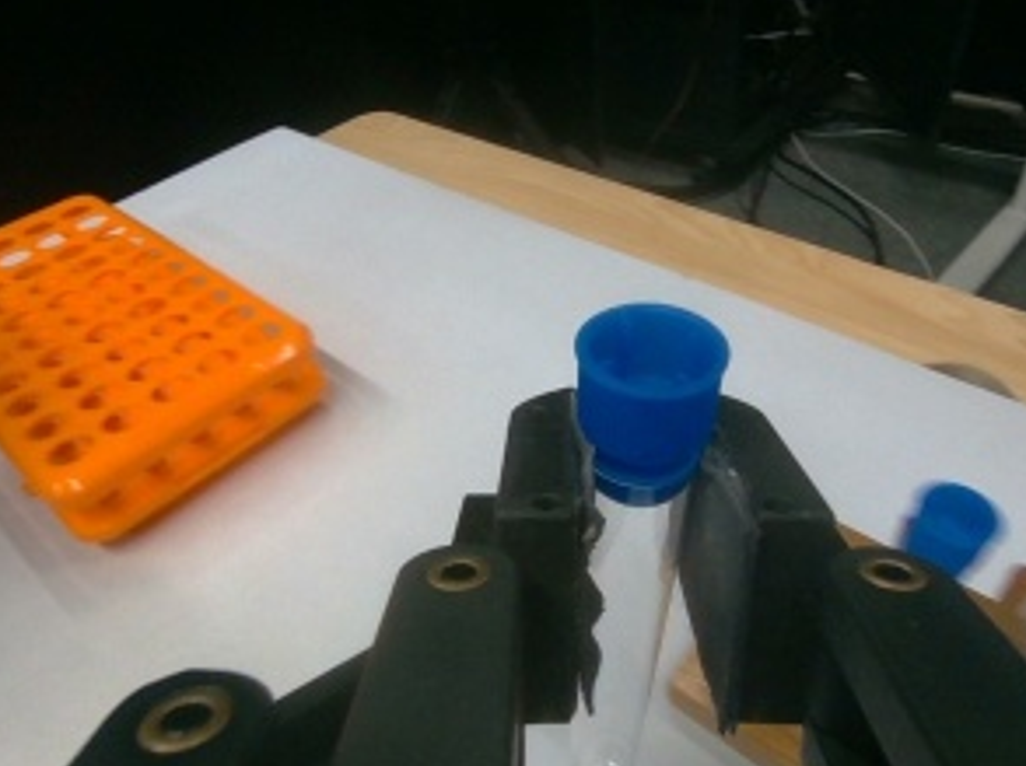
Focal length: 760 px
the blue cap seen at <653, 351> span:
22mm
